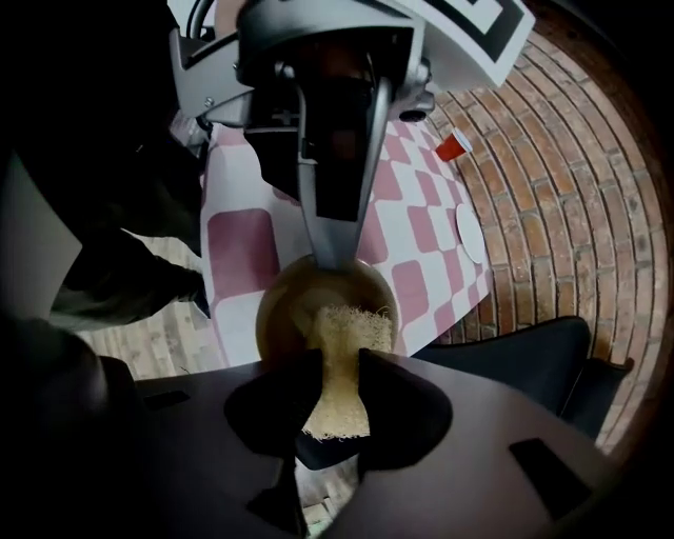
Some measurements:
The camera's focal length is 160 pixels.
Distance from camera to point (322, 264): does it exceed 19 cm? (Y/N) N.
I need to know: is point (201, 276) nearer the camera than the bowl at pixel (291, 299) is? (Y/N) N.
